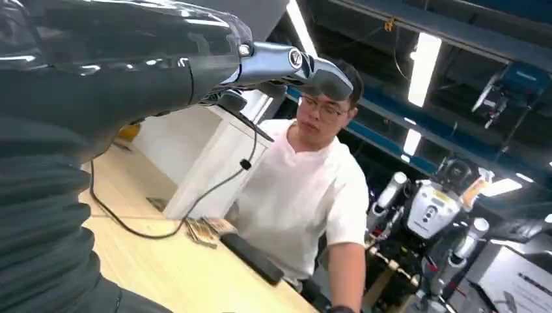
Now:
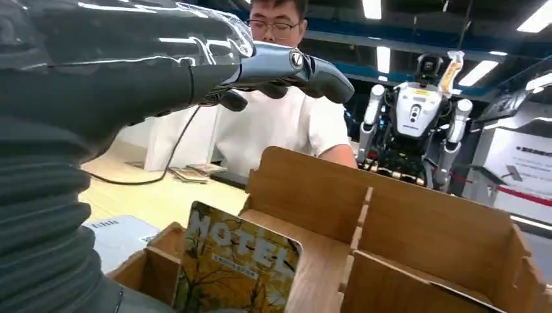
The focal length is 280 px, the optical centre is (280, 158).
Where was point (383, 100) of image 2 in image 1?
[402, 189]
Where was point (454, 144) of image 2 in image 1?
[459, 259]
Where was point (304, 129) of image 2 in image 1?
[324, 210]
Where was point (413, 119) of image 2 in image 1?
[425, 219]
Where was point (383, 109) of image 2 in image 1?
[398, 196]
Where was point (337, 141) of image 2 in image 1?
[352, 239]
